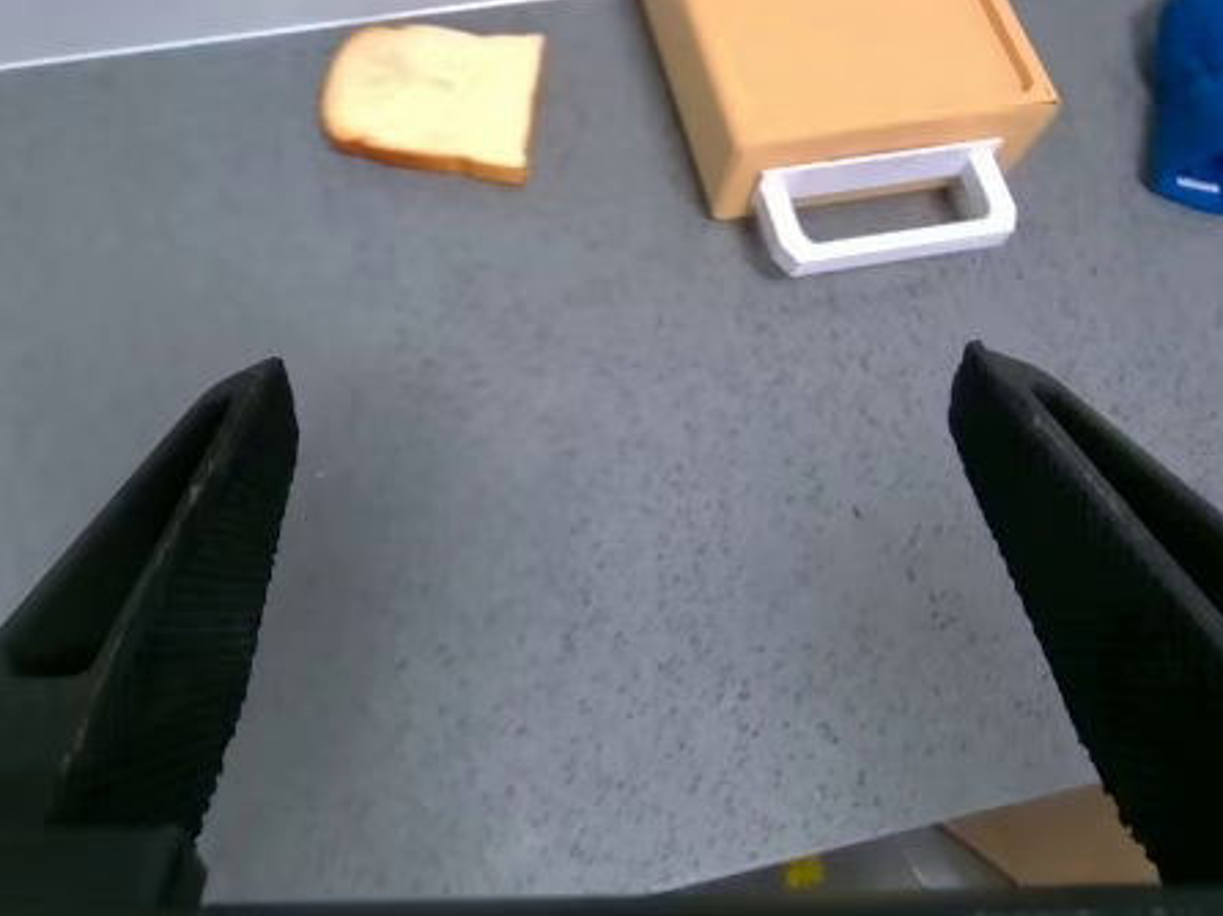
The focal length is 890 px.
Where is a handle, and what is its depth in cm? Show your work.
Position in the image: (963, 163)
Endpoints: (760, 226), (1007, 191)
Size in the image = √((1007 - 760)² + (226 - 191)²) = 249 px
True size ≈ 15.0 cm
Distance from the camera = focal length × true size / size in the image = 890 × 15.0 / 249 = 53.6 cm
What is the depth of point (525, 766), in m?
0.431
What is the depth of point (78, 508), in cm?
47.1
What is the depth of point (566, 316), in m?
0.525
